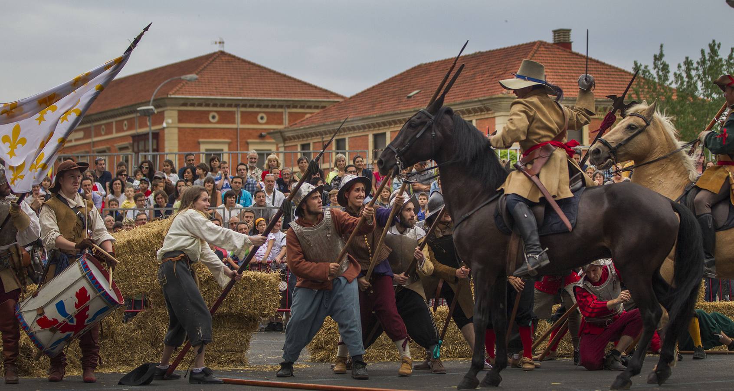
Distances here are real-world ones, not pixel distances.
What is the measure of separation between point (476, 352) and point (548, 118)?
91.8 inches

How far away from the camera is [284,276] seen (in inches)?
544

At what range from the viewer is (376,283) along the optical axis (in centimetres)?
958

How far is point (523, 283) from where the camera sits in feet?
32.2

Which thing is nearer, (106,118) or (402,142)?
(402,142)

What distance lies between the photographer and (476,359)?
8.30 metres

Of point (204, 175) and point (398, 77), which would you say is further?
point (398, 77)

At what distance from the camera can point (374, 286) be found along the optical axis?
9.59 metres

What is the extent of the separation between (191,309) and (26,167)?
6.89ft

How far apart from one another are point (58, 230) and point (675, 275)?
6069mm

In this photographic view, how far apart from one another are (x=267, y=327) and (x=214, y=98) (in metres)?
42.2

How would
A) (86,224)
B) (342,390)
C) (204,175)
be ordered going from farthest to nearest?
(204,175) > (86,224) > (342,390)

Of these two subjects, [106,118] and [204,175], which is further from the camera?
[106,118]

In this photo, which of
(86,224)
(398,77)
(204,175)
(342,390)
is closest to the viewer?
(342,390)

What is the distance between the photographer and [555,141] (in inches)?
339

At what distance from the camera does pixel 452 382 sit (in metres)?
8.78

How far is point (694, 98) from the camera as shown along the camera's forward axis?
112 ft

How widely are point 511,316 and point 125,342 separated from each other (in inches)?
172

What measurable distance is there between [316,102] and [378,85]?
9.82 m

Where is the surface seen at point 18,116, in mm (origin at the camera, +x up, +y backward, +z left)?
(783, -8859, 3445)

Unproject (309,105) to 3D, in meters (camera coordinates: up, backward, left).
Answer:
(5.70, -57.00, 3.66)

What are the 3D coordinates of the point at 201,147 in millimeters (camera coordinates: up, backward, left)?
(3052, -56562, 10444)

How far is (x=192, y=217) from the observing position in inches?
353
